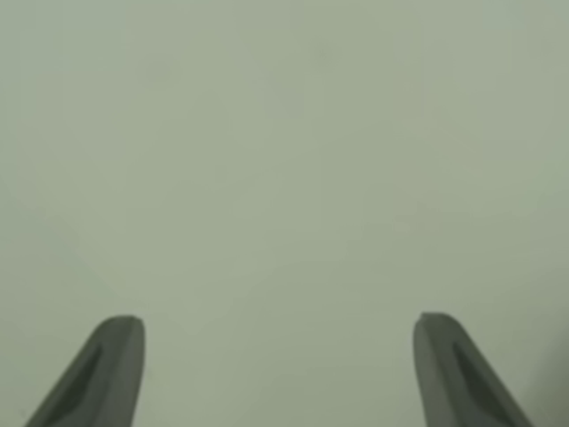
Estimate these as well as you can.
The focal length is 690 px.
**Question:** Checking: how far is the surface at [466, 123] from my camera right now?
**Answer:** approx. 46.9 centimeters

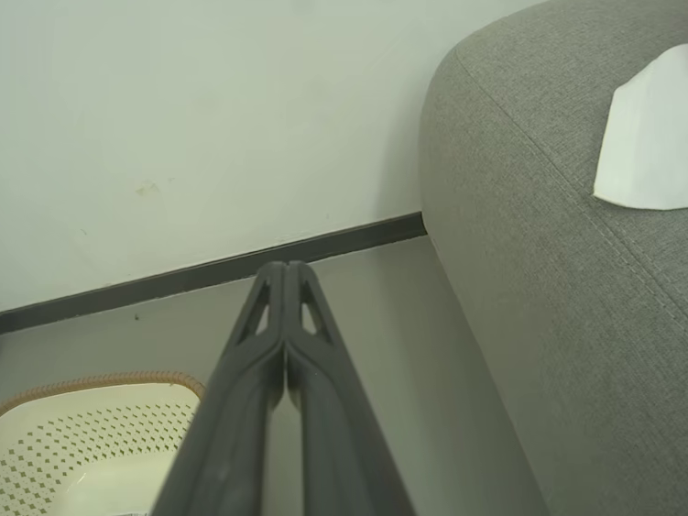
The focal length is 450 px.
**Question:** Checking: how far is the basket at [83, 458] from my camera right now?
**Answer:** approx. 53.8 centimeters

